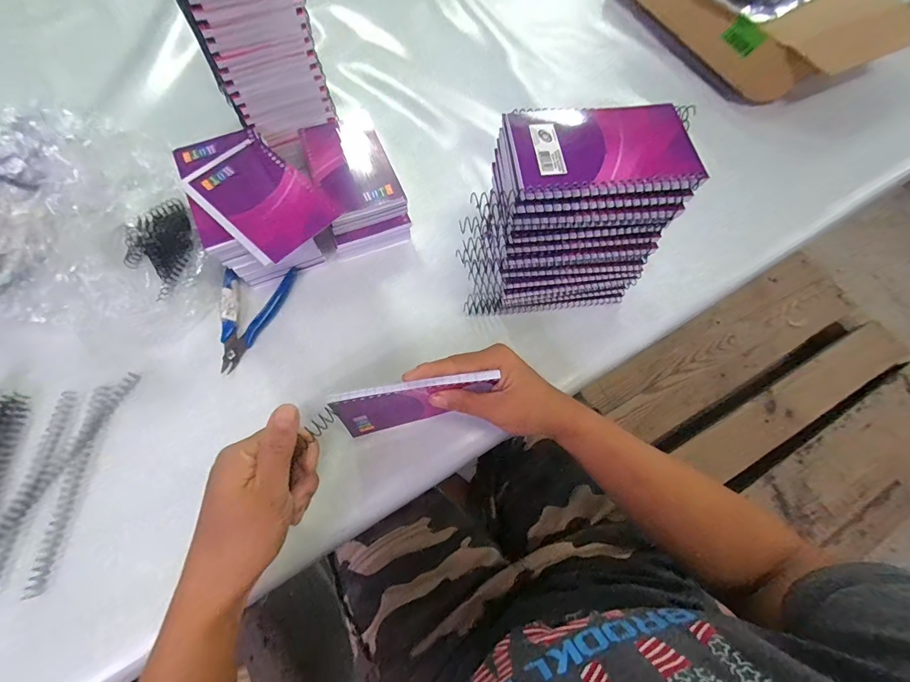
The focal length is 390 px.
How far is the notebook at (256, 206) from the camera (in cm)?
36.2
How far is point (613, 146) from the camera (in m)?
0.279
